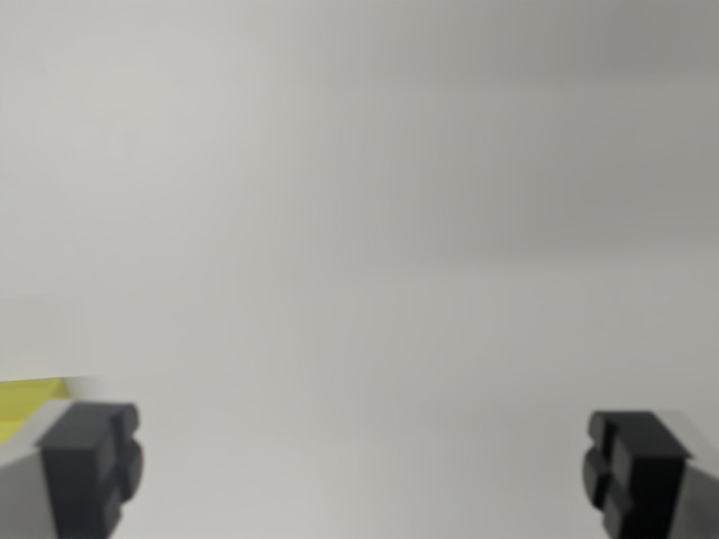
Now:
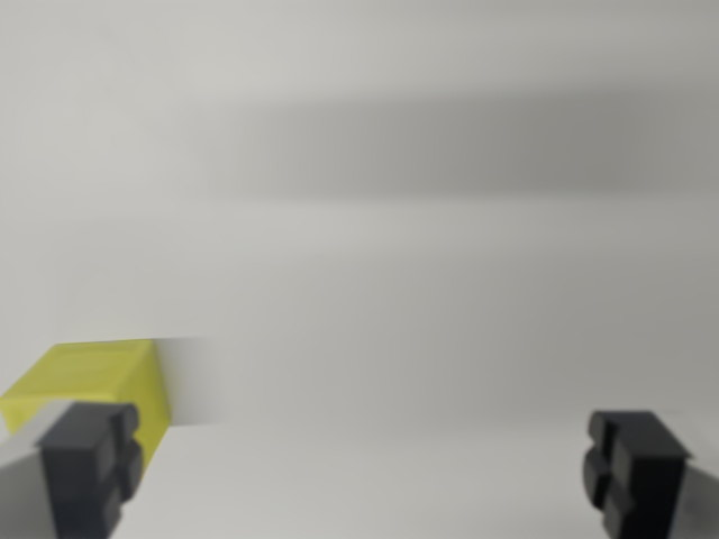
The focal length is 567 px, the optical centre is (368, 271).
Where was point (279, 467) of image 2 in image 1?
[168, 467]
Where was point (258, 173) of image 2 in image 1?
[128, 268]
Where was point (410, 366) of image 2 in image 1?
[254, 394]
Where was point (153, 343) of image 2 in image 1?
[62, 380]
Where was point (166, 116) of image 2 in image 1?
[58, 233]
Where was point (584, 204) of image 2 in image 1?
[360, 282]
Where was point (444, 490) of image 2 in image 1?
[291, 479]
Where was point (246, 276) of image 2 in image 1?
[128, 337]
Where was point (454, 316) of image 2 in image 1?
[281, 358]
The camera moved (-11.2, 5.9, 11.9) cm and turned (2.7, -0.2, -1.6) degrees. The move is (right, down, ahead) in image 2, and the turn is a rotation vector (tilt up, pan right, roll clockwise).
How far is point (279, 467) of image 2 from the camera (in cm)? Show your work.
In image 1: (168, 467)
Lens distortion: small
Corrected for the turn = (168, 467) rotated by (-2.7, 0.2, 1.6) degrees = (161, 491)
Parallax in x = 161 - 279 = -118 px
Pixels from centre = 161 - 368 = -207 px
Depth = (focal length * move right - pixels from centre * move ahead) / parallax = (567 * (-11.2) - (-207) * 11.9) / (-118) = (-6350.4 - (-2463.3)) / (-118) = -3887.1 / (-118) = 32.9 cm
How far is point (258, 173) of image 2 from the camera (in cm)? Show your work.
In image 1: (128, 268)
Lens distortion: small
Corrected for the turn = (128, 268) rotated by (-2.7, 0.2, 1.6) degrees = (130, 288)
Parallax in x = 130 - 258 = -128 px
Pixels from centre = 130 - 368 = -238 px
Depth = (focal length * move right - pixels from centre * move ahead) / parallax = (567 * (-11.2) - (-238) * 11.9) / (-128) = (-6350.4 - (-2832.2)) / (-128) = -3518.2 / (-128) = 27.5 cm
